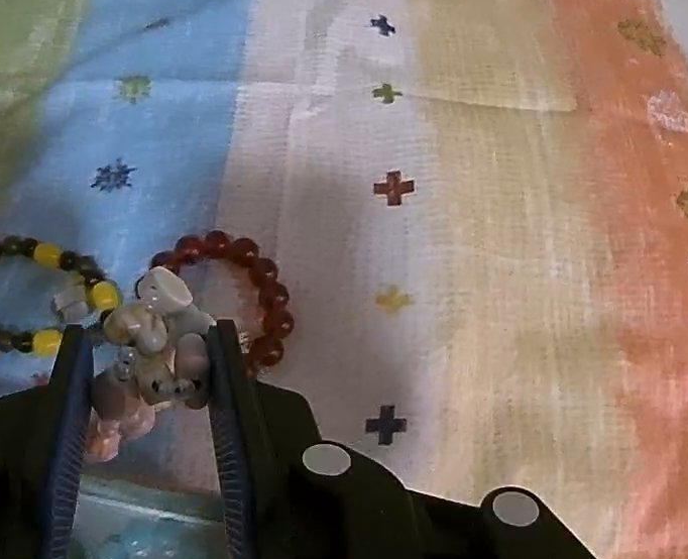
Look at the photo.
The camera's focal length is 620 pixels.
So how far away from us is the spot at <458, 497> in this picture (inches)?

around 9.3 in

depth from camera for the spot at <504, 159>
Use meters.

around 0.314 m

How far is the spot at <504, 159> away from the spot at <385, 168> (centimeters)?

around 6.5 cm

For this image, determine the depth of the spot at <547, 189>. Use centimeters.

around 30.8 cm

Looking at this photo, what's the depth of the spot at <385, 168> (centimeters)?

around 30.7 cm

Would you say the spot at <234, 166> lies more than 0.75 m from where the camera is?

no

